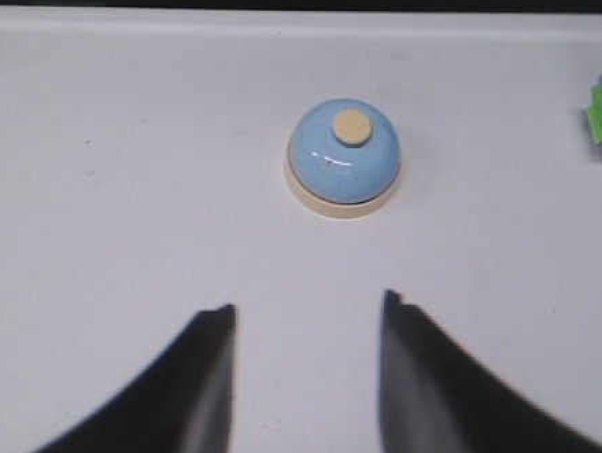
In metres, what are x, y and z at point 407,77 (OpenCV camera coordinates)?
(0.064, -0.090, 0.401)

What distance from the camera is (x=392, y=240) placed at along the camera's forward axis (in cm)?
35.4

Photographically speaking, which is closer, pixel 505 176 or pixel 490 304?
pixel 490 304

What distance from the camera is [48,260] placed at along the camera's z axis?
0.336 meters

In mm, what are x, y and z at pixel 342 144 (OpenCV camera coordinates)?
(21, -41, 334)

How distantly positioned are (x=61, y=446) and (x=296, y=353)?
0.251 meters

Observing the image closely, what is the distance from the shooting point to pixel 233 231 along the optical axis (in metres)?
0.350

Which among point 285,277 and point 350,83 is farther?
point 350,83

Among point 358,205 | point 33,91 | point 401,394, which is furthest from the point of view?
point 33,91

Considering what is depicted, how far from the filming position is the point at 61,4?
406 millimetres

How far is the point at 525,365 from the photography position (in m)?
0.329

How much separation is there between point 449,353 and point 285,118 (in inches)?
11.63

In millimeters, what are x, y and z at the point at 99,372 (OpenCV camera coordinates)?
(-93, 67, 315)

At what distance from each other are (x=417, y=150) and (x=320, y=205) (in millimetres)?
71

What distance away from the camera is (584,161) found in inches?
15.05

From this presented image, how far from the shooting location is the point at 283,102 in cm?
38.8

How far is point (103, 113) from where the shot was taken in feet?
1.231

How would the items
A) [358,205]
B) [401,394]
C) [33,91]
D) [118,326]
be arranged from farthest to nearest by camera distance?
[33,91] → [358,205] → [118,326] → [401,394]

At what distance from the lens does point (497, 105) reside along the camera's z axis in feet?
1.299

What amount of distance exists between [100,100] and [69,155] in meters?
0.039

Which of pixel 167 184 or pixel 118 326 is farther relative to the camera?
pixel 167 184

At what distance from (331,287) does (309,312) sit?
0.057ft

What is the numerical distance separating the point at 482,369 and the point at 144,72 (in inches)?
13.10
